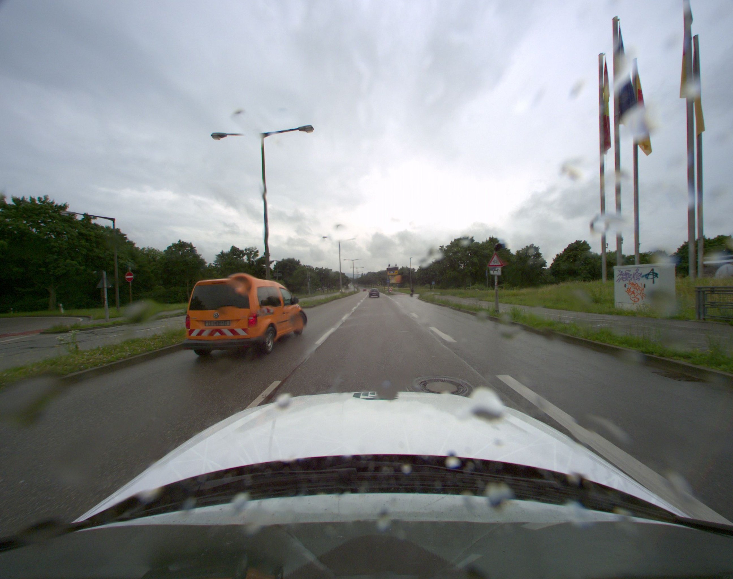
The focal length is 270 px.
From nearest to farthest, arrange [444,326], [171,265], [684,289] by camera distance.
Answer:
1. [444,326]
2. [684,289]
3. [171,265]

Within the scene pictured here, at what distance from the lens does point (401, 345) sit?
7012mm

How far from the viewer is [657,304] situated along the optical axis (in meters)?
11.1

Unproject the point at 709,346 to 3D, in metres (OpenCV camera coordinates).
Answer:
(5.83, 1.00, 4.74)

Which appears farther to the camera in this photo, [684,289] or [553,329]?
[684,289]

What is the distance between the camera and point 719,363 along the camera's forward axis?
447 centimetres

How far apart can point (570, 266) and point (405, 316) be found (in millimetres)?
69060

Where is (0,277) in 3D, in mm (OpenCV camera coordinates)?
(-54740, -1500, 40419)

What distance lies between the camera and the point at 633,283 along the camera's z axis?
478 inches

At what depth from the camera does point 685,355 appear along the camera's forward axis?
16.4 feet

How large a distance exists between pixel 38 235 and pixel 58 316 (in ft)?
36.2

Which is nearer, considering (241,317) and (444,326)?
(241,317)

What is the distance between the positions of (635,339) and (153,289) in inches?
2646

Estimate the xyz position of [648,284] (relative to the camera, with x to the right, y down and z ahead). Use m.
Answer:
(11.60, -0.15, 11.48)

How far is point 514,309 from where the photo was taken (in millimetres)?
11871

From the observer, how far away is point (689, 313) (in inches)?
356

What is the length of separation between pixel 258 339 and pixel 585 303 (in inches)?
567

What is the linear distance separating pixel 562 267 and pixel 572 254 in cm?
377

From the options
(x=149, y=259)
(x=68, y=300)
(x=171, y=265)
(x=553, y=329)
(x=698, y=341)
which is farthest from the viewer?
(x=149, y=259)

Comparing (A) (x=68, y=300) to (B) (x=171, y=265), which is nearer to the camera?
(A) (x=68, y=300)

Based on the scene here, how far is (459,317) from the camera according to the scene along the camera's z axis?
13145mm

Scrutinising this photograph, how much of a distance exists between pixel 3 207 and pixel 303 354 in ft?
158

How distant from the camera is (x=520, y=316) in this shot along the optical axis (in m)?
11.2
